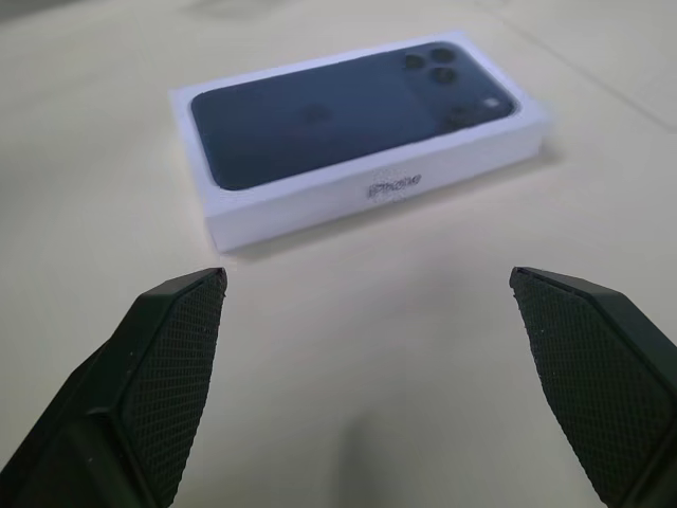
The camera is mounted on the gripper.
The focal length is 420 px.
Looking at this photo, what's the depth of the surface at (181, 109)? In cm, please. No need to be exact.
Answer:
Approximately 22 centimetres
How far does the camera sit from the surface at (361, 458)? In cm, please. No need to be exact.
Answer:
Approximately 13 centimetres
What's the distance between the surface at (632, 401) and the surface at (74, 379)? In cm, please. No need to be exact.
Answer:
Approximately 8 centimetres
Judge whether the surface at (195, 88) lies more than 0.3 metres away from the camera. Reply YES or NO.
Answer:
NO
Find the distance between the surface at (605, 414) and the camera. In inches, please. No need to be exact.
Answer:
Approximately 3 inches
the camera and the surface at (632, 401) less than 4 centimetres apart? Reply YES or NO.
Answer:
NO
